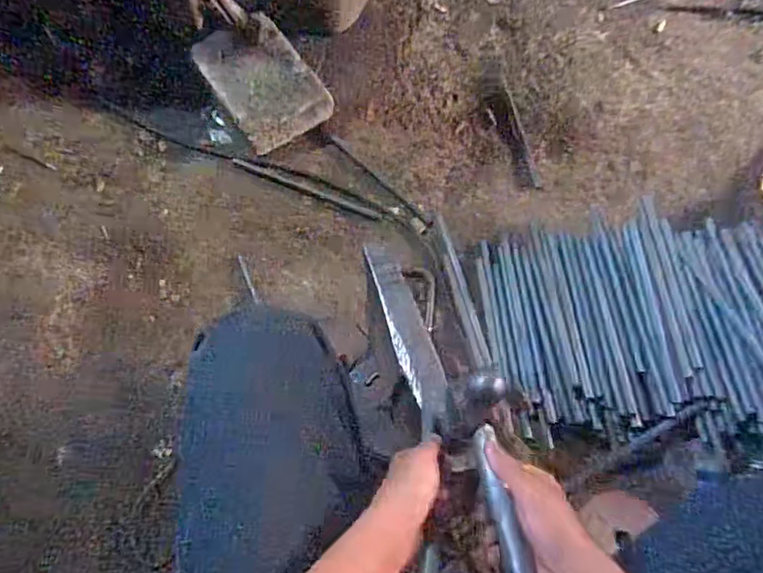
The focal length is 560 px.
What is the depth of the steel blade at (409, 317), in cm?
68.3
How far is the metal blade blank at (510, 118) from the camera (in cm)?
130.4
